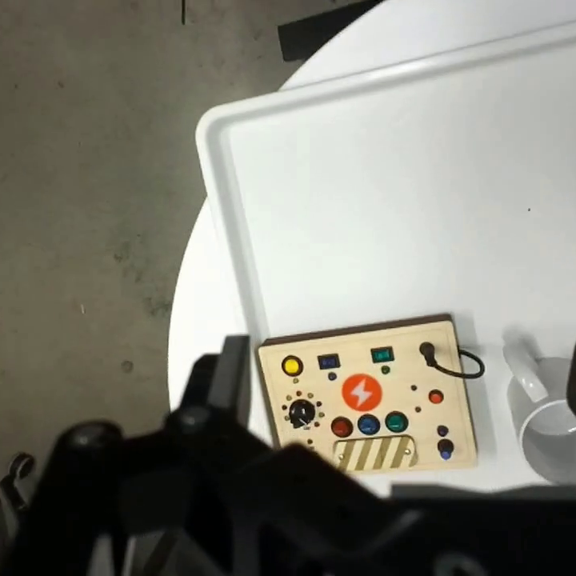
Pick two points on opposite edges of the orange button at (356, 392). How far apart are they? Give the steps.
True span ≈ 4.0 cm
Endpoints: (342, 392), (382, 392)
Apparent span = 382 − 342 = 40 px
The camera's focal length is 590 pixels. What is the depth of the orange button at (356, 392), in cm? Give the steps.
Distance = focal length × true span / apparent span = 590 × 4.0 / 40 = 59.0 cm
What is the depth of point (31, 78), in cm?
155.8
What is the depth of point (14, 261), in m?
1.710
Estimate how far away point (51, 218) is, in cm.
164.3
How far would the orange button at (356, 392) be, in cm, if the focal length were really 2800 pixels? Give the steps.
Distance = focal length × true span / apparent span = 2800 × 4.0 / 40 = 280.0 cm
